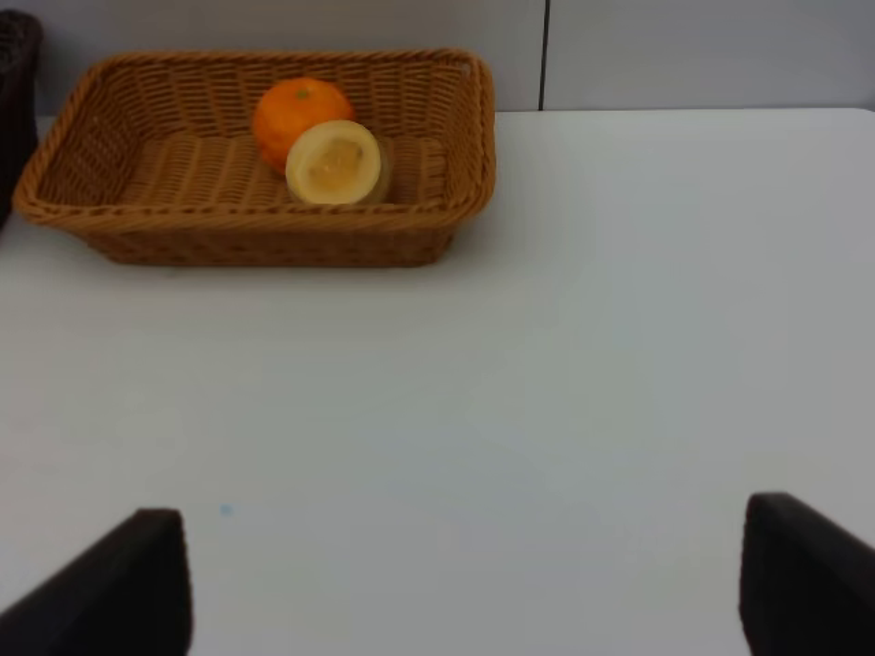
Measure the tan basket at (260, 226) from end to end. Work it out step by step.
Real span ≈ 28.7 cm
Edge pixels: (30, 158), (495, 158)
Span in pixels = 495 − 30 = 465 px
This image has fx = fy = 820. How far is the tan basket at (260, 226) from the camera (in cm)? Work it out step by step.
Depth = focal length × real span ÷ span in pixels = 820 × 28.7 ÷ 465 = 50.6 cm
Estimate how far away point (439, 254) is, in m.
0.524
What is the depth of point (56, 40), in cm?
61.8
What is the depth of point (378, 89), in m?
0.601
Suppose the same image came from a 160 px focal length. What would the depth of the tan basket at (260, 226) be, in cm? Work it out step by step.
Depth = focal length × real span ÷ span in pixels = 160 × 28.7 ÷ 465 = 9.9 cm
